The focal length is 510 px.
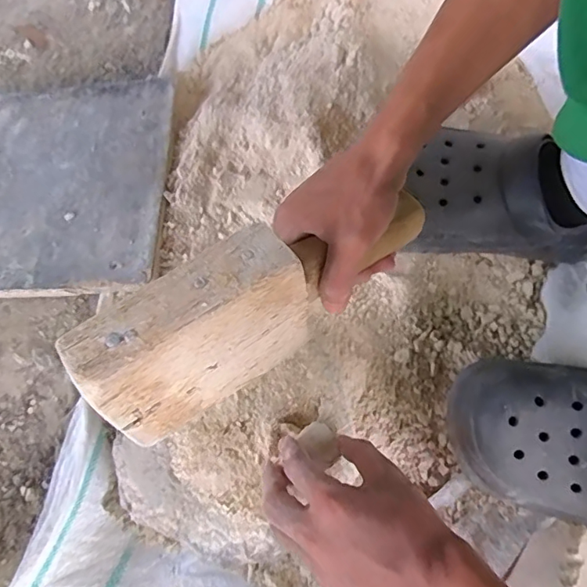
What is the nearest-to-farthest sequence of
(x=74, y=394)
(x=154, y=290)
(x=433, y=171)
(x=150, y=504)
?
(x=154, y=290)
(x=150, y=504)
(x=433, y=171)
(x=74, y=394)

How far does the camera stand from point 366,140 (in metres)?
0.34

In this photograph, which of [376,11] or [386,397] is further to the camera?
[376,11]

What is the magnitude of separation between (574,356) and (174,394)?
0.35 metres

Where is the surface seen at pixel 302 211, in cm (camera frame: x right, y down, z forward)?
(0.6, -5.6, 34.9)

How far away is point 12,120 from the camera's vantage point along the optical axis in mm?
578

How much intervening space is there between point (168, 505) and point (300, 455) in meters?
0.13

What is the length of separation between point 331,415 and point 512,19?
30.9 cm

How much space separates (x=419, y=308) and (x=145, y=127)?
342mm

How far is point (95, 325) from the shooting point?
0.28 meters

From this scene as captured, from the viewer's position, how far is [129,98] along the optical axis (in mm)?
561

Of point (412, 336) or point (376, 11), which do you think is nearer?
point (412, 336)

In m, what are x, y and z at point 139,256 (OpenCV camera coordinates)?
(-0.149, -0.036, 0.496)

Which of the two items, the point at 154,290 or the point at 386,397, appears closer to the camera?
the point at 154,290

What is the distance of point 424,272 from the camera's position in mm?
487

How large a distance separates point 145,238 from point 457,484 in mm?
362

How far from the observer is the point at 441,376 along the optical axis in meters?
0.47

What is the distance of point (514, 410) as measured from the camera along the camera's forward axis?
1.219 ft

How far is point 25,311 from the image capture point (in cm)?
52.9

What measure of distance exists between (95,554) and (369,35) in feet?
1.86

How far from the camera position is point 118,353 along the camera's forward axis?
0.28 meters

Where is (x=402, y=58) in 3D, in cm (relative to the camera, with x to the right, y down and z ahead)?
(11.6, -25.1, 54.5)

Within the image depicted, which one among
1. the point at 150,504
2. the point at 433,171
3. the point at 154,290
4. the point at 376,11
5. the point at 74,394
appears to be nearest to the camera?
the point at 154,290
